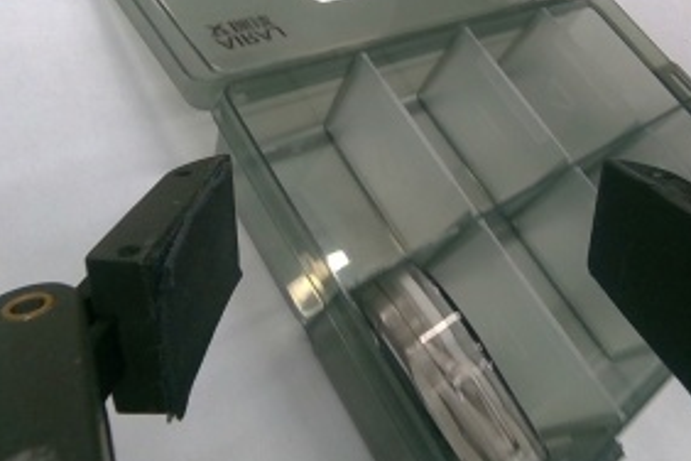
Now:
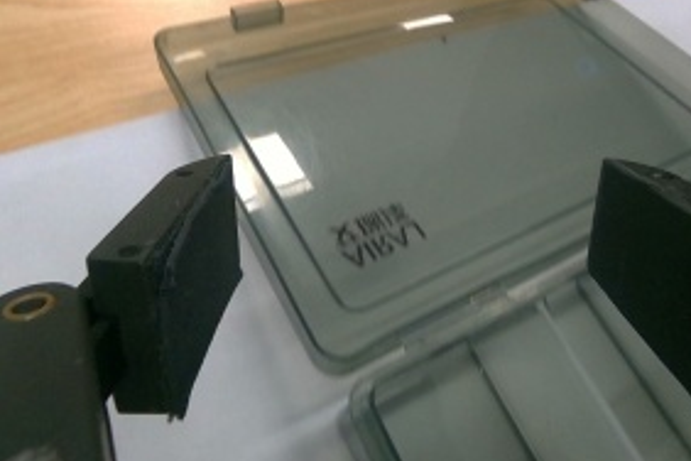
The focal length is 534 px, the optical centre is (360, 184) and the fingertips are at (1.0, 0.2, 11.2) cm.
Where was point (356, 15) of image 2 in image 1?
out of view
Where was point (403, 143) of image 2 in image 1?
out of view
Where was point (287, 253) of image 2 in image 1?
[169, 36]
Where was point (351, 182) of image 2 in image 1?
[226, 1]
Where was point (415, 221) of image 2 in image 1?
[278, 27]
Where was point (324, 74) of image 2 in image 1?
out of view
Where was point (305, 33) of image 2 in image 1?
out of view
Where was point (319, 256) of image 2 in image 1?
[195, 40]
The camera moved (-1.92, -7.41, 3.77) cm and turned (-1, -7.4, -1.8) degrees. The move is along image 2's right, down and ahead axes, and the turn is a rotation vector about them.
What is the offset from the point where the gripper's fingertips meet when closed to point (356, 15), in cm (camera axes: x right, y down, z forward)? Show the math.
Match in image 1: out of view, so can't triangulate
Estimated depth ≈ 22.0 cm
Right of the camera = (x − centre x) × depth ÷ focal length = (356 − 360) × 22.0 ÷ 534 = -0.2 cm
Down from the camera = (y − centre y) × depth ÷ focal length = (15 − 184) × 22.0 ÷ 534 = -7.0 cm
From the fingertips = (right, down, depth) − fingertips = (-0.2, -7.0, 22.0) − (1.0, 0.2, 11.2) = (-1.2, -7.2, 10.8) cm
Between the fingers? no
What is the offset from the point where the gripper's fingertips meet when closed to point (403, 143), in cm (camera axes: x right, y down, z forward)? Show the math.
Match in image 1: out of view, so can't triangulate
Estimated depth ≈ 19.4 cm
Right of the camera = (x − centre x) × depth ÷ focal length = (403 − 360) × 19.4 ÷ 534 = 1.6 cm
Down from the camera = (y − centre y) × depth ÷ focal length = (143 − 184) × 19.4 ÷ 534 = -1.5 cm
From the fingertips = (right, down, depth) − fingertips = (1.6, -1.5, 19.4) − (1.0, 0.2, 11.2) = (0.6, -1.7, 8.2) cm
Between the fingers? no
